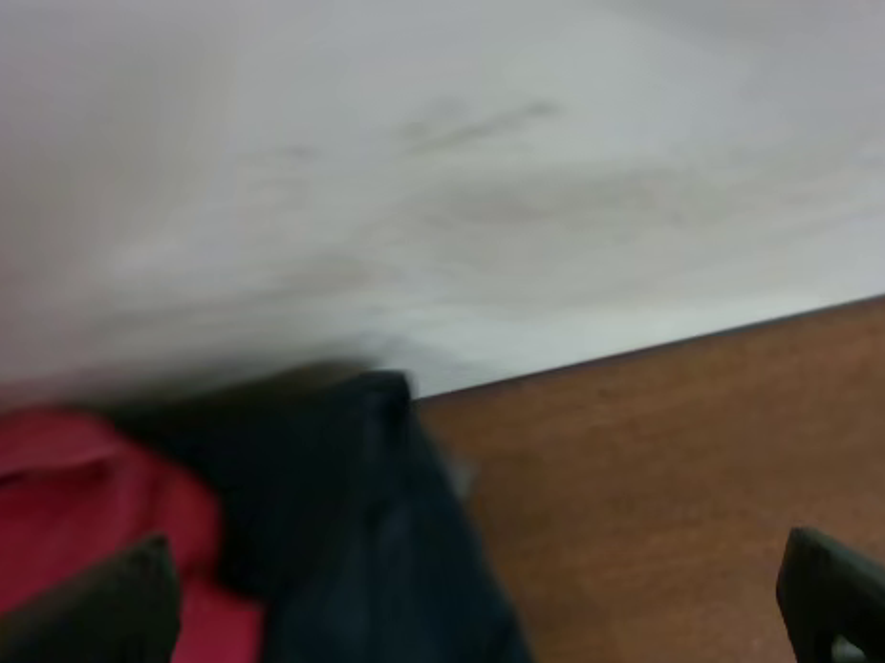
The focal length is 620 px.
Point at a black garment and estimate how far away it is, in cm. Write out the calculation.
Location: (352, 547)
Edge pixels: (242, 591), (452, 494)
Size in pixels = sqrt((452 - 242)^2 + (591 - 494)^2) = 231 px
Actual size ≈ 7.3 cm
Distance from the camera = focal length * actual size / size in pixels = 620 * 7.3 / 231 = 19.6 cm
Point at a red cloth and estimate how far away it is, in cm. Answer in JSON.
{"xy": [8, 505], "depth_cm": 17.3}
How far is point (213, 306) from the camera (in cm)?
18.9
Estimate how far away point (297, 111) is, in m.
0.131
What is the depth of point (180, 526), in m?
0.182
